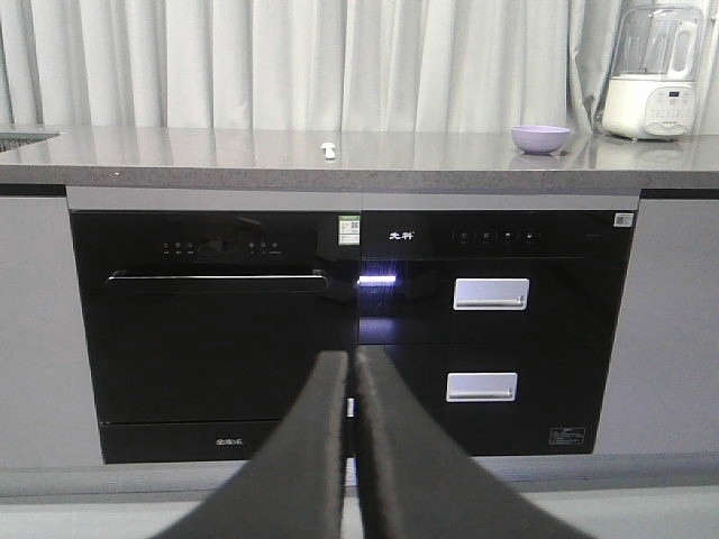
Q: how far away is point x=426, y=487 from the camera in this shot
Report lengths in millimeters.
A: The depth is 69 millimeters.
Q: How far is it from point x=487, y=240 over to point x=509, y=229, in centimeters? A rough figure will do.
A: Close to 5 centimeters.
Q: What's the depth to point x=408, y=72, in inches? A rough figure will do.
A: It's 66 inches away.
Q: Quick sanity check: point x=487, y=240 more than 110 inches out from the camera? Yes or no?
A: No.
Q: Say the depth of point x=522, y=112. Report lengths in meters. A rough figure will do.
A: It's 1.73 meters away.
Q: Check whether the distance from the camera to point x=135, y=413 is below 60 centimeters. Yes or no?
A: No.
